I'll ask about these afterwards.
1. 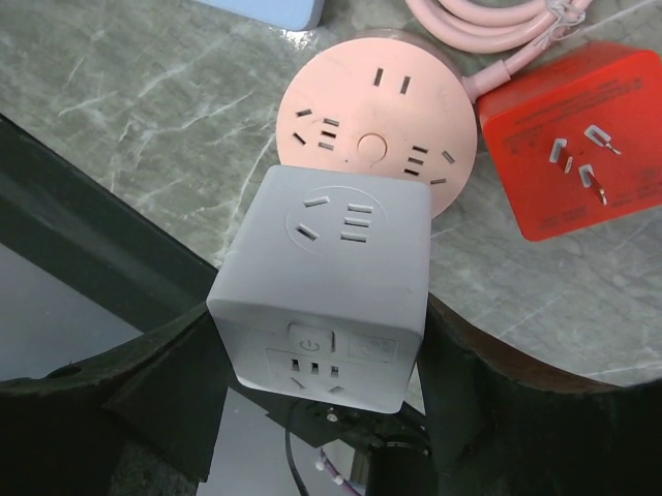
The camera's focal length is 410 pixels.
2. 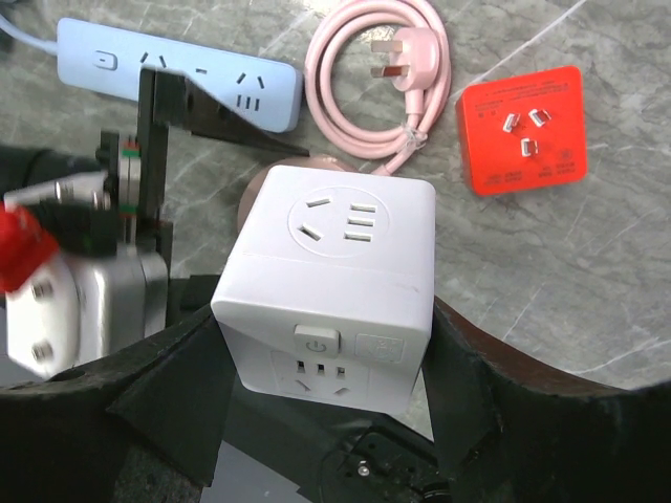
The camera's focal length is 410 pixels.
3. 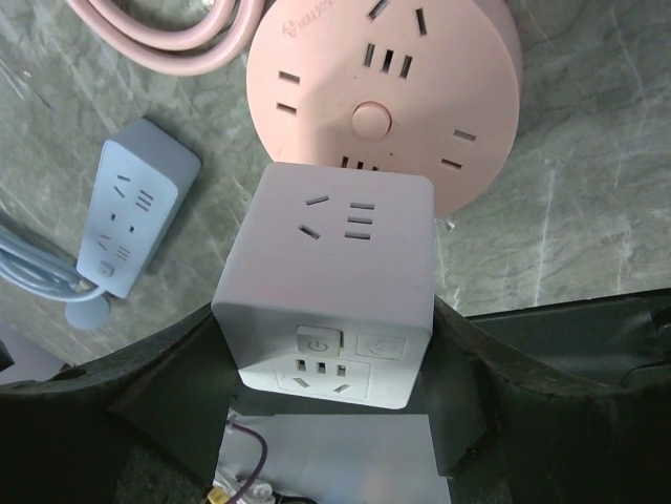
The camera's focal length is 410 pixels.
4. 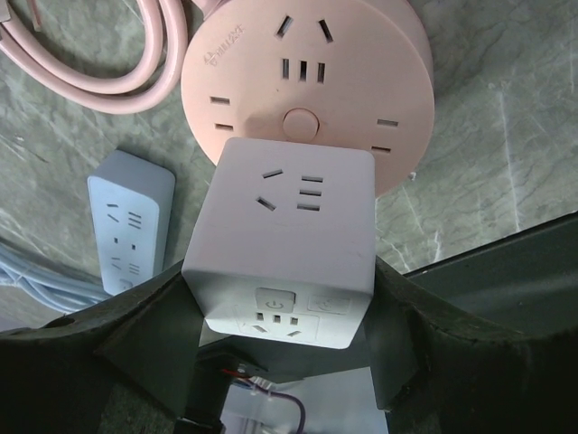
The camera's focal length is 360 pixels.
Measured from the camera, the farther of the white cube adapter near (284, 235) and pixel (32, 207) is pixel (32, 207).
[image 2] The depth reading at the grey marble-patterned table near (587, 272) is 0.293 m.
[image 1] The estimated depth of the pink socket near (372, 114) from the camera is 0.192 m.
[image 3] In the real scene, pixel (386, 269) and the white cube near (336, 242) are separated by 0.017 m, point to point.
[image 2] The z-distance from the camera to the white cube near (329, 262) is 0.114 m.
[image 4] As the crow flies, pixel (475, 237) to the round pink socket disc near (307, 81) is 0.145 m.
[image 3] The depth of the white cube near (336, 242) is 0.121 m.
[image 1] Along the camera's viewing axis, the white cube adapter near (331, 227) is 0.122 m out.
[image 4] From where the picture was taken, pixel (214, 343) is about 0.455 m away.
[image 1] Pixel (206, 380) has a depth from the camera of 0.113 m.
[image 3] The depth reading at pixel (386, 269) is 0.116 m.
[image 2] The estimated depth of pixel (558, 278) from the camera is 0.297 m.
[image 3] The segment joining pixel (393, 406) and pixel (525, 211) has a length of 0.111 m.
